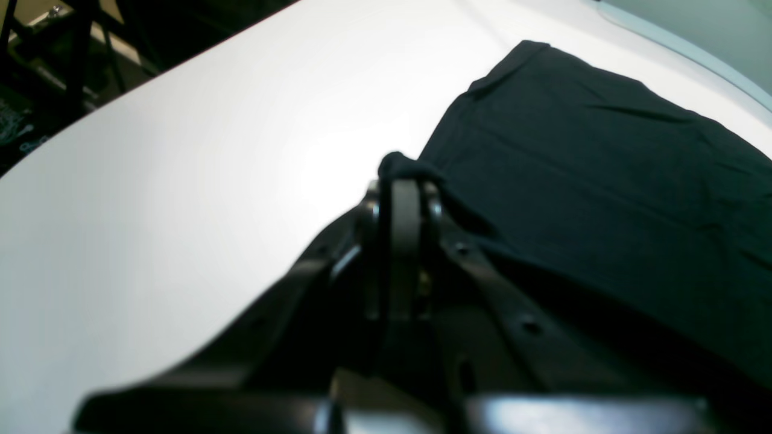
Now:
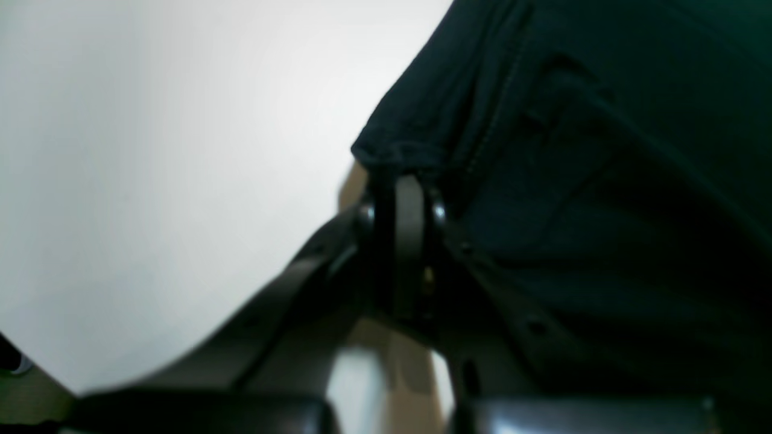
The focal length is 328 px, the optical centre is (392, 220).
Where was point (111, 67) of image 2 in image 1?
[69, 369]
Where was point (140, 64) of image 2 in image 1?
[96, 367]
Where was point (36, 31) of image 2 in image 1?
[13, 319]
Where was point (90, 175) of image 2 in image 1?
out of view
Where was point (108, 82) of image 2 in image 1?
[63, 387]
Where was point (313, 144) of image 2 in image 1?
out of view
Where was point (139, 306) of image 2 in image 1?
out of view
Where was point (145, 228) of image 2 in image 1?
out of view
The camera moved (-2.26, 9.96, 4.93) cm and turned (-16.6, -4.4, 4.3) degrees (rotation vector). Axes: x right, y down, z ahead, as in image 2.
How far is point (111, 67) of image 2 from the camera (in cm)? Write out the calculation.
Match in image 1: (69, 369)
Lens distortion: small
Corrected for the turn = (69, 369) rotated by (16.6, 4.4, -4.3) degrees = (146, 278)
Disparity in y = 278 - 67 = 211 px
Pixels from centre = 278 - 220 = 58 px
Depth = (focal length * move down - pixels from centre * move ahead) / disparity = (328 * 9.96 - 58 * 4.93) / 211 = (3266.88 - 285.94) / 211 = 2980.94 / 211 = 14.1 cm
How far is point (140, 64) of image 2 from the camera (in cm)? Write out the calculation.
Match in image 1: (96, 367)
Lens distortion: small
Corrected for the turn = (96, 367) rotated by (16.6, 4.4, -4.3) degrees = (167, 276)
Disparity in y = 276 - 64 = 212 px
Pixels from centre = 276 - 220 = 56 px
Depth = (focal length * move down - pixels from centre * move ahead) / disparity = (328 * 9.96 - 56 * 4.93) / 212 = (3266.88 - 276.08) / 212 = 2990.8 / 212 = 14.1 cm
